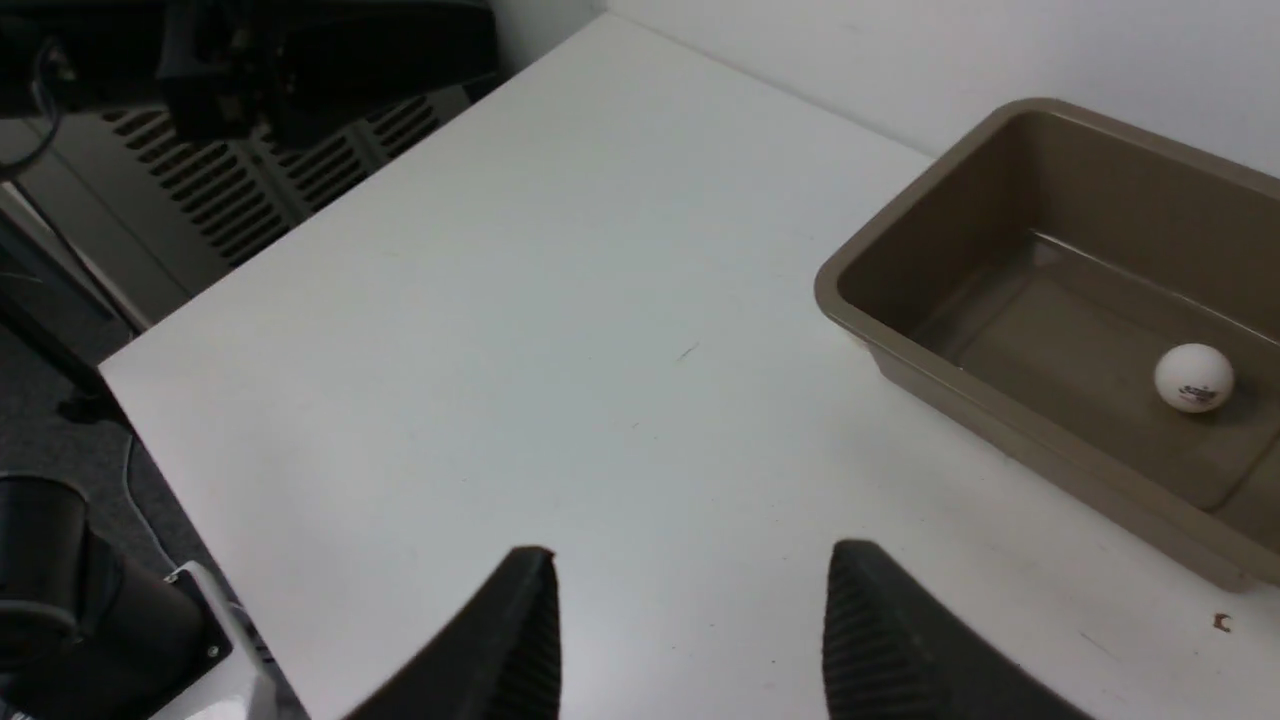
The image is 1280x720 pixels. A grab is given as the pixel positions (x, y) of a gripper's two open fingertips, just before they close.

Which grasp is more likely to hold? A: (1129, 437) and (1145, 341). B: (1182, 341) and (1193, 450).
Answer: B

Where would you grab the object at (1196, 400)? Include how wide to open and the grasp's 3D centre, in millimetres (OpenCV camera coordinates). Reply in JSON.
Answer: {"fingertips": [[1141, 347], [1239, 443]], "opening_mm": 82, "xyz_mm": [318, 10, 549]}

